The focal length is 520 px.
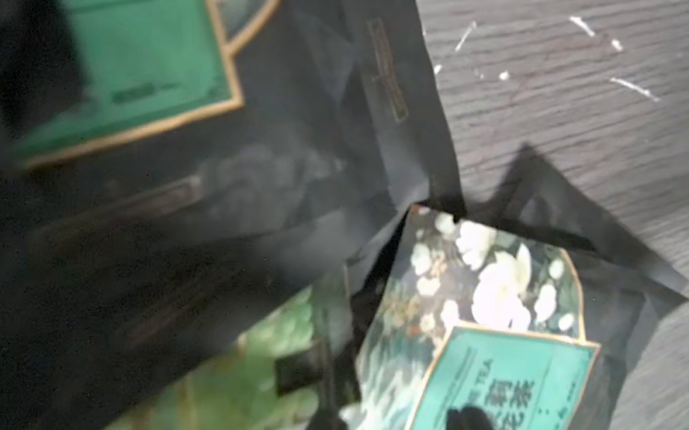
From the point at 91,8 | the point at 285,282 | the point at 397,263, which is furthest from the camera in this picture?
the point at 397,263

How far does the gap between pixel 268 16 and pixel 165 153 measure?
0.88 inches

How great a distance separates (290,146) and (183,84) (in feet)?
0.06

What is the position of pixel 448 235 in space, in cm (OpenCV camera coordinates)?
(2.3, 0.4, 11.2)

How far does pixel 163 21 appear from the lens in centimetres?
6.5

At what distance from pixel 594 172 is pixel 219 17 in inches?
4.19

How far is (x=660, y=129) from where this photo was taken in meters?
0.14

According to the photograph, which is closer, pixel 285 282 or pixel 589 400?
pixel 285 282

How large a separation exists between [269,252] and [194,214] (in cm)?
1.4

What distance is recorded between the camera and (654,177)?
143 millimetres

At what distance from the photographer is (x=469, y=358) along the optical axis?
0.12 meters

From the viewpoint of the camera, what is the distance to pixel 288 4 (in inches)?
2.87

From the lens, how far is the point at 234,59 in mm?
70

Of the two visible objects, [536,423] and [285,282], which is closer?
[285,282]

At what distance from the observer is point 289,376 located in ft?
0.31

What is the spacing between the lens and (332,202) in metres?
0.09

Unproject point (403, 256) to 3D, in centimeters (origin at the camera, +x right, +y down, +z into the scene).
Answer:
(1.3, 0.7, 11.0)

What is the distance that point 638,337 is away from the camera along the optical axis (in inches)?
5.97

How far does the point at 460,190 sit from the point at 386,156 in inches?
0.87

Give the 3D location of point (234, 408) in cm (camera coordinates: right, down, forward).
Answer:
(-1.7, 2.9, 9.1)

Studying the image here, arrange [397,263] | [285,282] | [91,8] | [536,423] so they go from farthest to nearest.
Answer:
1. [536,423]
2. [397,263]
3. [285,282]
4. [91,8]

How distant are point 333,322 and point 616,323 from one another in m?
0.09

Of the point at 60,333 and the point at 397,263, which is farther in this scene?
the point at 397,263
